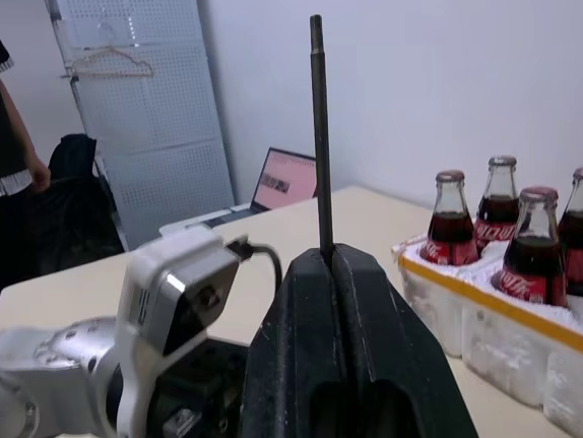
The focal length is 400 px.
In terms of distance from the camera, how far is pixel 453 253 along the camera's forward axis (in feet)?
1.310

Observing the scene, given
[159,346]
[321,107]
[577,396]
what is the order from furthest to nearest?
[577,396]
[159,346]
[321,107]

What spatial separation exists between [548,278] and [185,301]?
306 millimetres

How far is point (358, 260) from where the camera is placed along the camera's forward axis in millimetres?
83

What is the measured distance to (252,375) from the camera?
0.203ft

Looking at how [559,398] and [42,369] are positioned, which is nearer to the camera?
[42,369]

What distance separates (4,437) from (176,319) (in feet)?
0.425

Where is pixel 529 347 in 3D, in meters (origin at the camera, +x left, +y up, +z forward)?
(-0.193, -0.104, 0.323)

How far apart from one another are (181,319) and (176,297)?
0.049 ft

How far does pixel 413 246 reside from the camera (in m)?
0.440

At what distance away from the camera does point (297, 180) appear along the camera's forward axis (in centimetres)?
114.9

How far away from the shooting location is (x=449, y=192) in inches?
15.57

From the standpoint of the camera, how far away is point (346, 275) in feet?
0.257

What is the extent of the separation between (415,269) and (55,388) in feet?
1.077

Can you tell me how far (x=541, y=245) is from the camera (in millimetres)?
329

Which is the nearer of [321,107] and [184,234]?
[321,107]

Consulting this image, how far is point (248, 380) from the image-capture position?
0.202 feet

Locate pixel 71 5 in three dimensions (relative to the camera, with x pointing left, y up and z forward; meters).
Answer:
(0.728, 0.707, 1.312)

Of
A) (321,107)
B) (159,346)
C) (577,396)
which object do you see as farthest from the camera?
(577,396)

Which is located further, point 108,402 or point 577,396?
point 577,396

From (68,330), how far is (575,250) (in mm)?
412

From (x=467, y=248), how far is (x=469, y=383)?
129mm

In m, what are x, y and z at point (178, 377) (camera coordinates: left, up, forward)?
(0.050, -0.070, 0.175)
